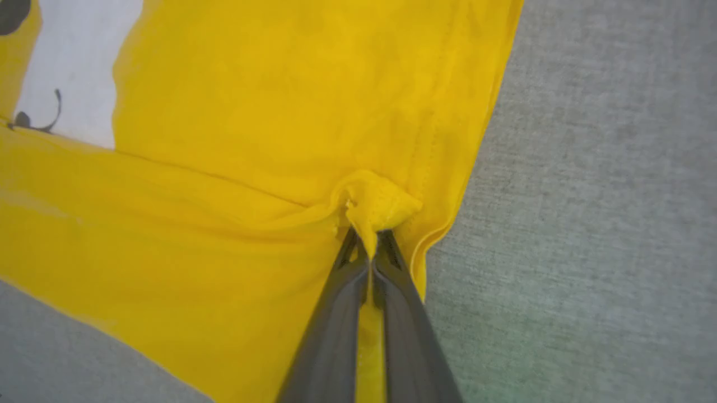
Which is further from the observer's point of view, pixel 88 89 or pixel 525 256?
pixel 88 89

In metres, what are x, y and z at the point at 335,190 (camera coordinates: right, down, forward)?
(-0.008, -0.003, 0.092)

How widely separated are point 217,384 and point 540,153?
148 mm

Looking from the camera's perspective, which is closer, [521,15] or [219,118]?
[521,15]

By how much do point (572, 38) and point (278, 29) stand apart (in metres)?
0.092

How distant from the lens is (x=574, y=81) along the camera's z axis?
0.258 ft

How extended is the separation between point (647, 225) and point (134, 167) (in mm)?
178

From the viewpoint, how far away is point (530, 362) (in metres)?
0.086

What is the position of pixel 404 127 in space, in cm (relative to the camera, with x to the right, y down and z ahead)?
(1.4, -2.3, 8.6)

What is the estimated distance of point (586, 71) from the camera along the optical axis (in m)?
0.078

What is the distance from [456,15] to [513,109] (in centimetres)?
3.3

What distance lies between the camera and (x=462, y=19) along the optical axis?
3.19 inches

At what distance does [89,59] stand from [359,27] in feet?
0.392

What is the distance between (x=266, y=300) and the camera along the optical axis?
103mm

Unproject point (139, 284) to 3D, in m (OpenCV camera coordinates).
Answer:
(-0.094, 0.036, 0.115)

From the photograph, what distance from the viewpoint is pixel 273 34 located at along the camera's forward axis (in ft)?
0.310

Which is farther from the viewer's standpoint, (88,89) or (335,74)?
(88,89)

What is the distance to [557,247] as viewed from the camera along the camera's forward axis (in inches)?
3.22

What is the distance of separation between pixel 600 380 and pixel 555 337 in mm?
20

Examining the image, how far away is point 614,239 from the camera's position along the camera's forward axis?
79mm

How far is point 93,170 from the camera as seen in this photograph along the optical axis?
0.111 m
